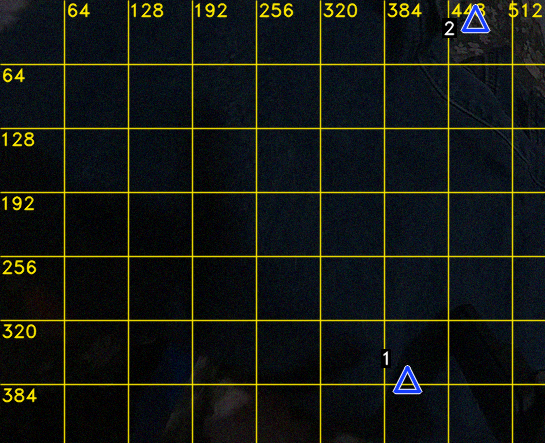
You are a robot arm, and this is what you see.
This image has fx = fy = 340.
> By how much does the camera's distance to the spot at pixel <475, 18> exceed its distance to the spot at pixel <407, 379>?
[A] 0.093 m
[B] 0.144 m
[B]
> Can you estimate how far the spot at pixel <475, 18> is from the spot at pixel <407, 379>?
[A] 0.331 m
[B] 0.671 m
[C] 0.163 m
[A]
